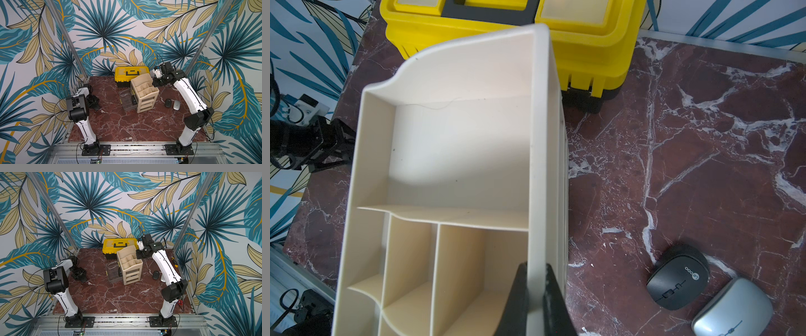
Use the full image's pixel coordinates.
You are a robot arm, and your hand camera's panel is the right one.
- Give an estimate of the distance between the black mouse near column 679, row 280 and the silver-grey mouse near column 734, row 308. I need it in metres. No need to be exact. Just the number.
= 0.08
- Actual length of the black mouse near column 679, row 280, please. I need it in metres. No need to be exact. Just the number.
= 0.10
